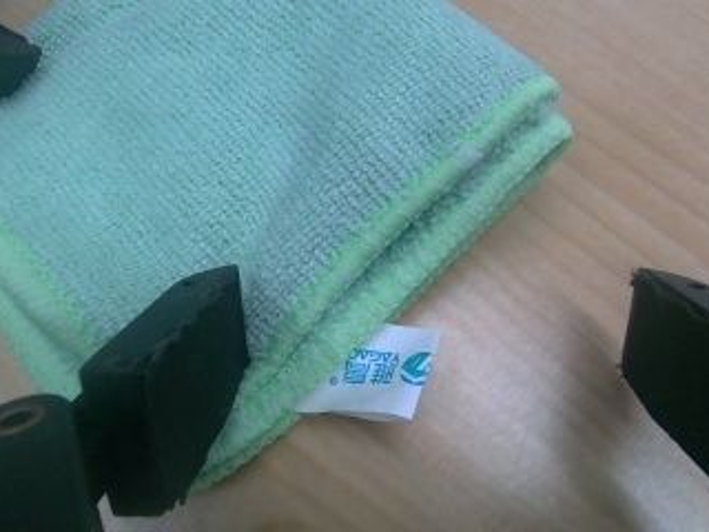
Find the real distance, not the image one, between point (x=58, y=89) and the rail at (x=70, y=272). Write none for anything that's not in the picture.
none
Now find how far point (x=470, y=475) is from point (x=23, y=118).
about 138 millimeters
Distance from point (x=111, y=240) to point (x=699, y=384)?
about 109 millimeters
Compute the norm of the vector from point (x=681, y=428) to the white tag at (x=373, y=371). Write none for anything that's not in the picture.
about 52 millimeters
